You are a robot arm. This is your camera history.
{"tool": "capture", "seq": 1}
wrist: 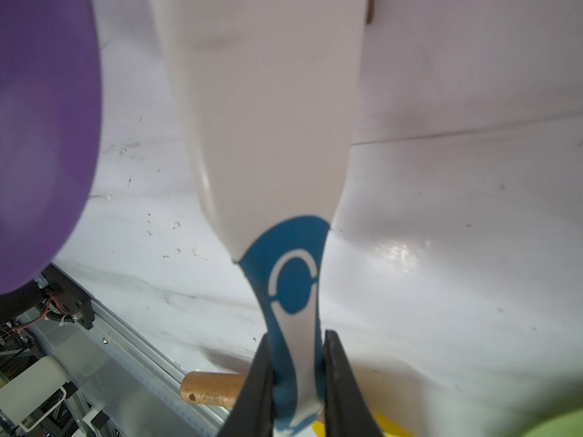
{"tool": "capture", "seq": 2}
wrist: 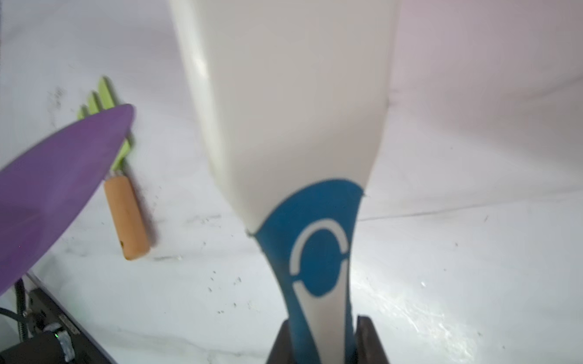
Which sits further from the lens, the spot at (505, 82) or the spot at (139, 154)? The spot at (139, 154).
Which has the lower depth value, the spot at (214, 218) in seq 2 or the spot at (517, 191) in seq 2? The spot at (517, 191) in seq 2.
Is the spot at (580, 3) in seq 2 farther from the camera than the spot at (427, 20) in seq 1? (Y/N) Y.
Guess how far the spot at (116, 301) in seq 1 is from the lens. ~28.2 centimeters.
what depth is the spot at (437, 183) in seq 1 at ~8.9 centimeters.
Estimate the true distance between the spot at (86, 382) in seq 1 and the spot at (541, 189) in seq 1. ~79.4 centimeters.
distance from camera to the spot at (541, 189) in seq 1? ~7.7 centimeters.
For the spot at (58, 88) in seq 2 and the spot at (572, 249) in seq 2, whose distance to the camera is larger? The spot at (58, 88) in seq 2.
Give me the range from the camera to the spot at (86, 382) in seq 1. ~55.8 centimeters.
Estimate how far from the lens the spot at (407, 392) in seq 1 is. ~14.3 centimeters.
